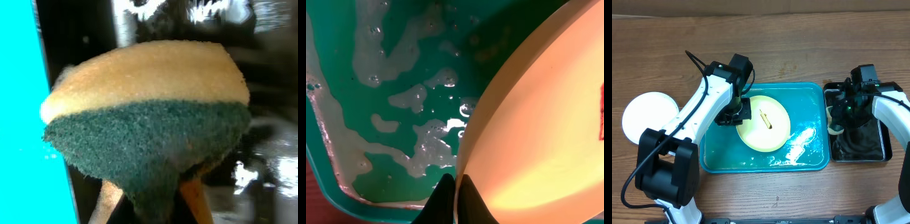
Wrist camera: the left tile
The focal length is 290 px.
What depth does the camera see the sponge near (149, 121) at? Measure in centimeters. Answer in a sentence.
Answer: Seen from the camera, the sponge near (149, 121) lies at a depth of 7.4 cm.
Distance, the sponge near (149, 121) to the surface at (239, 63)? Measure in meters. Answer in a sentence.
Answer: The distance from the sponge near (149, 121) to the surface at (239, 63) is 0.047 m.
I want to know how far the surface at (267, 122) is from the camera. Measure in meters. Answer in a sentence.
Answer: The distance between the lens and the surface at (267, 122) is 0.108 m.
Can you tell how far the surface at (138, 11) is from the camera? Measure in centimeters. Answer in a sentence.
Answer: The estimated depth of the surface at (138, 11) from the camera is 10.4 cm.
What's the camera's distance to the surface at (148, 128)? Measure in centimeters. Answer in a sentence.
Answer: The range from the camera to the surface at (148, 128) is 7.5 cm.
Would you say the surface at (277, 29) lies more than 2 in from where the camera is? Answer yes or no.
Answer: yes
